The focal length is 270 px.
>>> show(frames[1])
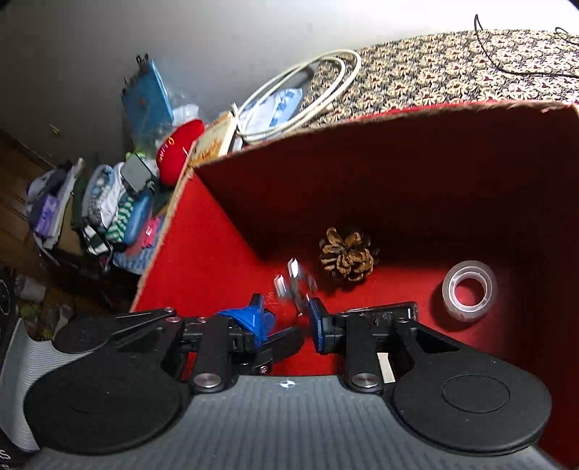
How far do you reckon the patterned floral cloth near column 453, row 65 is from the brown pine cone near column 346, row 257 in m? 0.325 m
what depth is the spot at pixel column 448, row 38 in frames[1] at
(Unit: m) 0.297 m
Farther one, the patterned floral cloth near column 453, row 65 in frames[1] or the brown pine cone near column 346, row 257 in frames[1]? The patterned floral cloth
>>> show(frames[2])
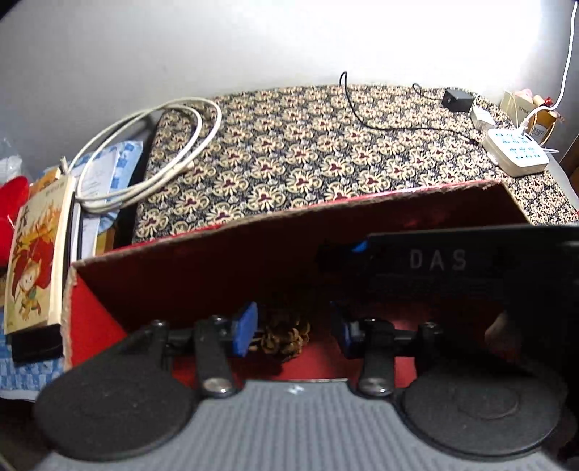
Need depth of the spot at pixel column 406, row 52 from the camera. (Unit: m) 0.414 m
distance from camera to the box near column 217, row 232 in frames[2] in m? 0.124 m
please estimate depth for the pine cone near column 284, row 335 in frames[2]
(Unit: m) 0.178 m
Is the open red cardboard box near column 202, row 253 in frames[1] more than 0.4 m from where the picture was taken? Nope
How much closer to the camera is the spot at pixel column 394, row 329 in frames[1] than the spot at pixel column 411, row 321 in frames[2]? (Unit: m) 0.136 m
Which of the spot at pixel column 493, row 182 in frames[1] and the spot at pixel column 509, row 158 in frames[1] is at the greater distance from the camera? The spot at pixel column 493, row 182 in frames[1]
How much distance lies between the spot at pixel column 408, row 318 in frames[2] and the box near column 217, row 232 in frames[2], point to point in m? 0.184 m
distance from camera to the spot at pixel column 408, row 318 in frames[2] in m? 0.221 m
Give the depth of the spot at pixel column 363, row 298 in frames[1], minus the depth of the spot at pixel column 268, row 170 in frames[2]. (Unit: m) -0.105 m
